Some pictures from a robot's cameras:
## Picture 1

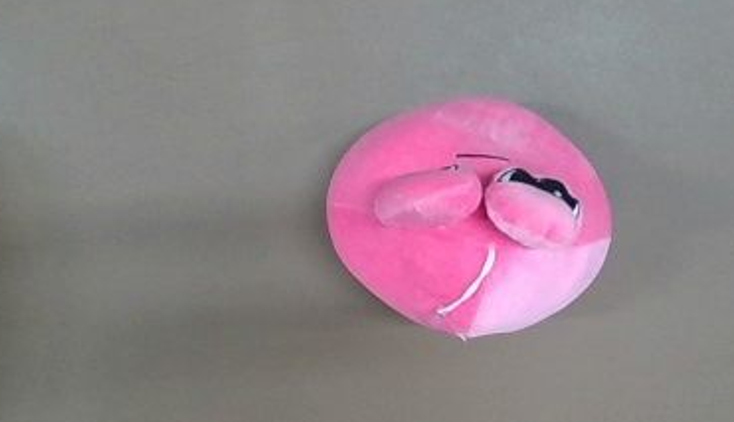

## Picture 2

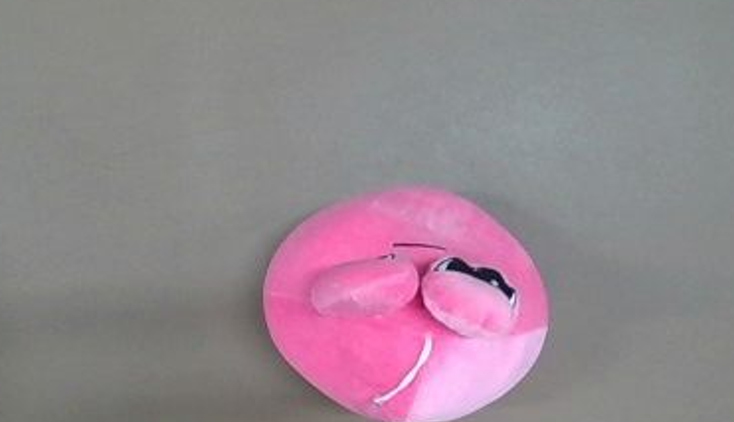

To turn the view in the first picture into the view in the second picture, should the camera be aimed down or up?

up

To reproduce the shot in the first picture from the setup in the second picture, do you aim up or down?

down

